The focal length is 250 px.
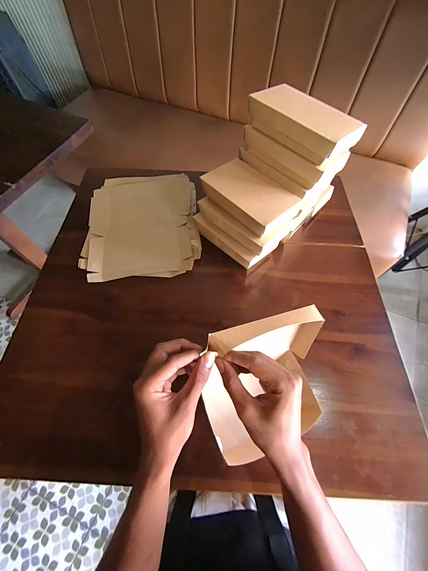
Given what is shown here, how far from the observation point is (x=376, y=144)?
1.17 m

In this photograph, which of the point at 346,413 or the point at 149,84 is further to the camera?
the point at 149,84

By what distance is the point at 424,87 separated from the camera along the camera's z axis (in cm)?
99.1

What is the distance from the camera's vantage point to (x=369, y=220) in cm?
111.7

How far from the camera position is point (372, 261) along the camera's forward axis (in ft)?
3.64

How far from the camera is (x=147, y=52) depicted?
1.30 m

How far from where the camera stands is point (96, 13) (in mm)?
1267

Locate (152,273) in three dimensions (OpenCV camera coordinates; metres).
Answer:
(-0.142, -0.027, 0.565)

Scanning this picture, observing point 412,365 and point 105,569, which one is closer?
point 105,569

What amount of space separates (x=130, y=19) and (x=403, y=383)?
1864 millimetres

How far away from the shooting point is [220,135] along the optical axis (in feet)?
4.54

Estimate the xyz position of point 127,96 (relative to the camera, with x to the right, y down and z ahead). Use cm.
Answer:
(-55.0, -119.4, 155.6)

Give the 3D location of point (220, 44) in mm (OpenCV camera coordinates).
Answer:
(31, -1132, 1155)

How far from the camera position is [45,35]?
1.61 meters

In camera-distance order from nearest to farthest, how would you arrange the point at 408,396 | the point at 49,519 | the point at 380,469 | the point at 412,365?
the point at 380,469, the point at 408,396, the point at 49,519, the point at 412,365

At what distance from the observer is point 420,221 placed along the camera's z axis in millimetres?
1606

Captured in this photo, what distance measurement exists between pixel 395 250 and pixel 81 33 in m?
2.00

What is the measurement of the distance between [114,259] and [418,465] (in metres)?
0.70

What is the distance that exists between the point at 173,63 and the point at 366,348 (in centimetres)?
159.3

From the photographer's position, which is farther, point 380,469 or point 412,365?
point 412,365

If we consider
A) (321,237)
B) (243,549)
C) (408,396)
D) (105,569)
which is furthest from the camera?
(321,237)

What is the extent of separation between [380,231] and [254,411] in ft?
3.71

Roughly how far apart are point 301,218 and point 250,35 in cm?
108.2
